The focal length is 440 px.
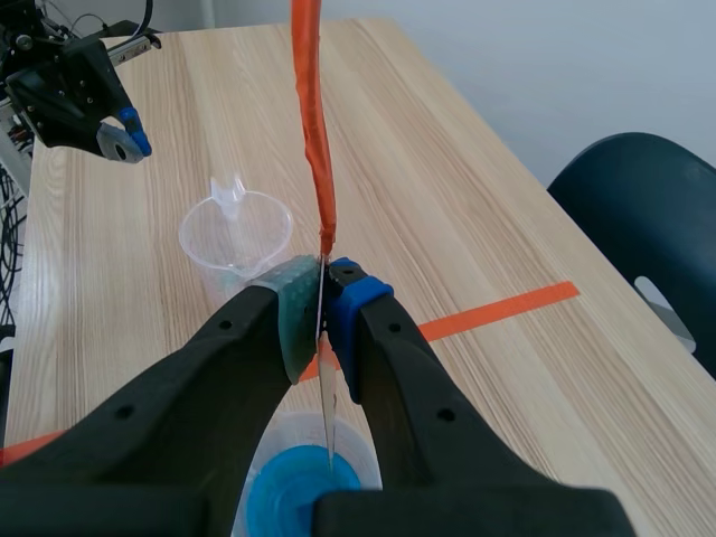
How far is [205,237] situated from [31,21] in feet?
0.608

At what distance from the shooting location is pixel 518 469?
5.8 centimetres

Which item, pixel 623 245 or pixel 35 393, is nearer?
pixel 35 393

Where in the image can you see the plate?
(328, 380)

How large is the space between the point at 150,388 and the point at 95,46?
32.4cm

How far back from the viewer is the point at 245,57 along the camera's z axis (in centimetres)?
71.3

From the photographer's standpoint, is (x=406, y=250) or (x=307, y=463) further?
(x=406, y=250)

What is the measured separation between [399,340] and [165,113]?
2.087ft

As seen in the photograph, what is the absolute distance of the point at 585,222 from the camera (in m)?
0.589

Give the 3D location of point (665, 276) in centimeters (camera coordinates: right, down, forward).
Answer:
(35.8, 1.3, 51.6)

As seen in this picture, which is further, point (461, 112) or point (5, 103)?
point (461, 112)

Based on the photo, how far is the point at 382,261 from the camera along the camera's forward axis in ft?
1.560

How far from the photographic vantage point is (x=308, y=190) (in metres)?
0.533

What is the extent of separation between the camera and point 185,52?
70.8 centimetres

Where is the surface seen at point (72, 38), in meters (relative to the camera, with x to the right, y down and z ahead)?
(-0.201, -0.157, 0.297)

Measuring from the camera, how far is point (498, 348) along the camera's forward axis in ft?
1.379

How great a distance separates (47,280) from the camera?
429mm

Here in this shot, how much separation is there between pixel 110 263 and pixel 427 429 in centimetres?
47.1
